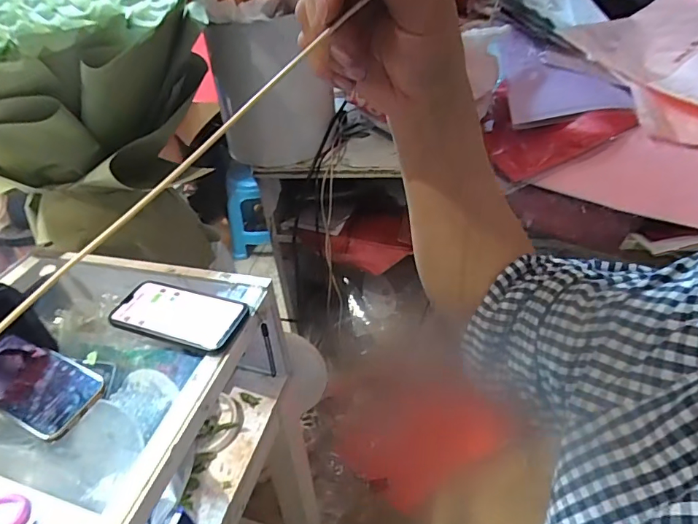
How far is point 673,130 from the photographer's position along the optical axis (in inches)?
30.19

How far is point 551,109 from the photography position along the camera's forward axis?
825mm

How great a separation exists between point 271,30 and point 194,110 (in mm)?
705

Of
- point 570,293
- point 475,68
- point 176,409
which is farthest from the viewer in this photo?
point 475,68

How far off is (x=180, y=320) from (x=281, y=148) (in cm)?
57.1

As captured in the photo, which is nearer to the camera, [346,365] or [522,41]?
[522,41]

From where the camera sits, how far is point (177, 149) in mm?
1494

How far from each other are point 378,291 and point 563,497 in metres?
0.795

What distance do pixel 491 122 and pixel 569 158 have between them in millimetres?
161

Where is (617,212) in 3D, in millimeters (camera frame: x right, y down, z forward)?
(412, -76, 762)

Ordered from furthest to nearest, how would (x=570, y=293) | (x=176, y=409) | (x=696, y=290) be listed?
1. (x=176, y=409)
2. (x=570, y=293)
3. (x=696, y=290)

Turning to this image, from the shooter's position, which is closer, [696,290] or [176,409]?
[696,290]

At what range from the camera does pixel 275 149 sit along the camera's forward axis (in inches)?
38.73

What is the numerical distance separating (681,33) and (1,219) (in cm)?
163.7

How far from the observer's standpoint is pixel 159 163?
776 millimetres

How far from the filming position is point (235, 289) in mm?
554

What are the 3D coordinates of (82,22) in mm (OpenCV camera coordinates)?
(-337, -301, 551)

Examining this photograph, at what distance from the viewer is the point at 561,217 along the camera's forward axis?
2.566 ft

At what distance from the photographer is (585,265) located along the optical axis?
31.8 centimetres

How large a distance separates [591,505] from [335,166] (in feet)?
2.368

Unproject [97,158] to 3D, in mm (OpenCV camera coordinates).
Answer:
(-379, -156, 659)

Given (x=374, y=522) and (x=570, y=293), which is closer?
(x=570, y=293)

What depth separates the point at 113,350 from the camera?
0.565 m
